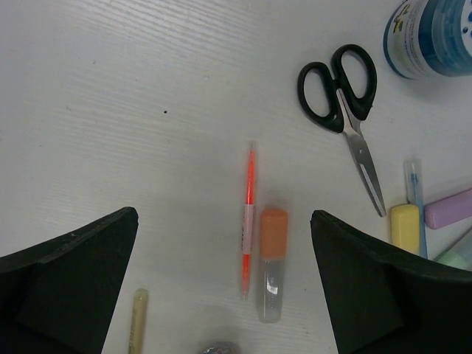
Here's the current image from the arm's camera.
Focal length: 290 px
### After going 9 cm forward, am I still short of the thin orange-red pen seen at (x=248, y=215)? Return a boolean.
false

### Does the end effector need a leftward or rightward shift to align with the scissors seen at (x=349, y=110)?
Going by the photo, right.

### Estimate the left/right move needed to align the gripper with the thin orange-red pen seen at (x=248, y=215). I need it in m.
My estimate is 0.019 m to the right.

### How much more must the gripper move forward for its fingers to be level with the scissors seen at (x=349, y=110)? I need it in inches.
4.6 in along the approach axis.

